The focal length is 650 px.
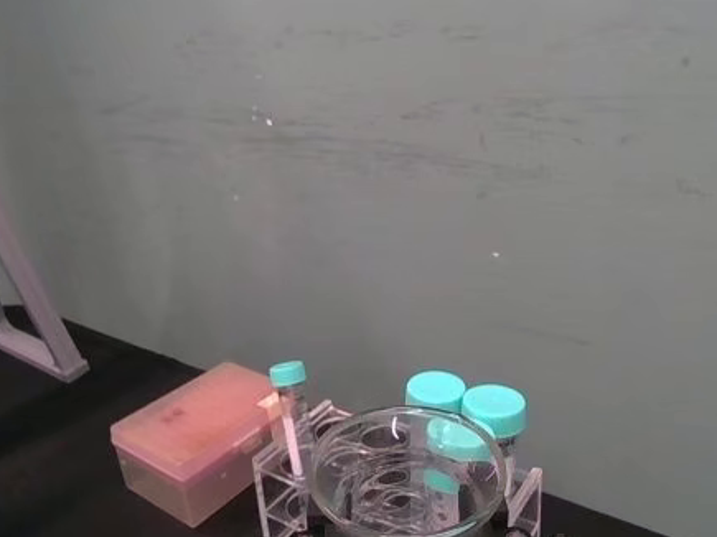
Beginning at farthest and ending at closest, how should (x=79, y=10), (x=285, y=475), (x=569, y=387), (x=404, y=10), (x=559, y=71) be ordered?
(x=79, y=10) > (x=569, y=387) > (x=404, y=10) > (x=559, y=71) > (x=285, y=475)

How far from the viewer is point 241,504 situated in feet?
1.510

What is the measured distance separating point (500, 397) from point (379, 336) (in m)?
0.532

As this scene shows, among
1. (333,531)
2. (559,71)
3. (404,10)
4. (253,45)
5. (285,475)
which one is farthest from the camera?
(253,45)

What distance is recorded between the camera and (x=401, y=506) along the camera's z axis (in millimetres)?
149

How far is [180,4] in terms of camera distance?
2.867 ft

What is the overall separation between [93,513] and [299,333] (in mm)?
525

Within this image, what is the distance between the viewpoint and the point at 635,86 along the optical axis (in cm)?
59.0

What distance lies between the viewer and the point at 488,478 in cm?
14.3

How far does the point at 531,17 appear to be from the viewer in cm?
62.1

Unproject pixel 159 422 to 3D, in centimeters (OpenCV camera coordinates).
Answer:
(-14.5, 11.2, 47.3)

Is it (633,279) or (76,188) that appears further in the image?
(76,188)

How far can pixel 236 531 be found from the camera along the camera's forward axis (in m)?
0.440

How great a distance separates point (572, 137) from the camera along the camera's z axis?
0.639 meters

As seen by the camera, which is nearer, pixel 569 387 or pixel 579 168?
pixel 579 168

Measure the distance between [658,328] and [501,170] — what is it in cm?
22.7

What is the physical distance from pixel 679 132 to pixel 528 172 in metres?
0.150

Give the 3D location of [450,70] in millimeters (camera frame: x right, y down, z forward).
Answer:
(98, -211, 687)

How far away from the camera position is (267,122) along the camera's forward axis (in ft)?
2.823

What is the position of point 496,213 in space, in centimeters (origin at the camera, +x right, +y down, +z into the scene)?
(15.2, -6.1, 71.5)

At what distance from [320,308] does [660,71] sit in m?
0.533

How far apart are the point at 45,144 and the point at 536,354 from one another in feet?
3.142

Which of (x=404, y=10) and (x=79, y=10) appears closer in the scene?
(x=404, y=10)
